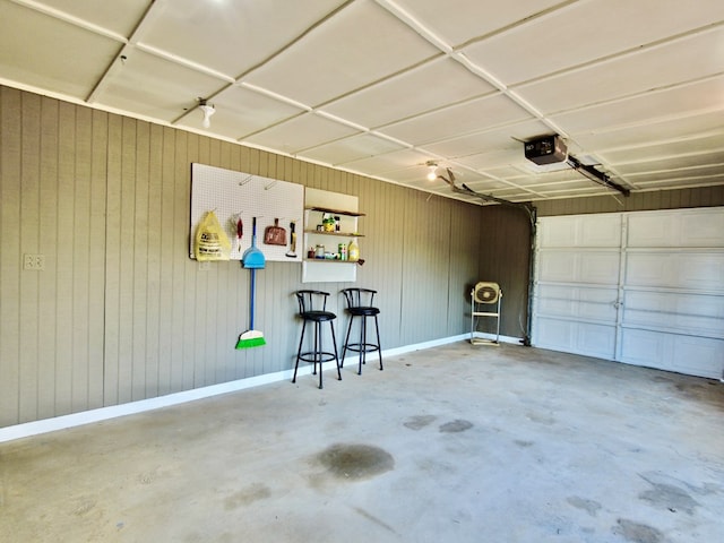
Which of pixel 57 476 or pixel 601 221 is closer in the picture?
pixel 57 476

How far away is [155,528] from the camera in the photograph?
195cm

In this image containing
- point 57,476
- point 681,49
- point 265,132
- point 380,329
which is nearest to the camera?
point 681,49

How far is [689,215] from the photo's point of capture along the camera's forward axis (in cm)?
518

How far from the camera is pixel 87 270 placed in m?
3.08

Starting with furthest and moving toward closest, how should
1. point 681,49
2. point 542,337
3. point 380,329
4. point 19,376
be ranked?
point 542,337, point 380,329, point 19,376, point 681,49

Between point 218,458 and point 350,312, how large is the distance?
258cm

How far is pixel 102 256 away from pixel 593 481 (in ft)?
13.1

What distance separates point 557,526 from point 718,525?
918 mm

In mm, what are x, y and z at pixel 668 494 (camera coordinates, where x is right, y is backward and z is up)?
(1905, -2389, -1391)

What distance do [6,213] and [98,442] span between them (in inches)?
69.9

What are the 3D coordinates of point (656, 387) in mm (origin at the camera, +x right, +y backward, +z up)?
(3497, -4555, -1376)

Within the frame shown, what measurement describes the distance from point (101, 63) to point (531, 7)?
2.44m

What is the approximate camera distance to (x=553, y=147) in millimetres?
3283

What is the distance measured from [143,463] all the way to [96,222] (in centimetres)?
189

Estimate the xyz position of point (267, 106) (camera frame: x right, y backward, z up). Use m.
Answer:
(-0.72, -2.92, 1.25)

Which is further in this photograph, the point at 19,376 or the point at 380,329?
the point at 380,329

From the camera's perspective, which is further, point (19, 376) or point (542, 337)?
point (542, 337)

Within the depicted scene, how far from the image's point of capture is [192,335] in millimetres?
3682

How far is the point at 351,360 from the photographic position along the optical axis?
203 inches

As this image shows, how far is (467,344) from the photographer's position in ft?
22.0

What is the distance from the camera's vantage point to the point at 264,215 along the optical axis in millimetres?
4137

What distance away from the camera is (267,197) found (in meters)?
4.16
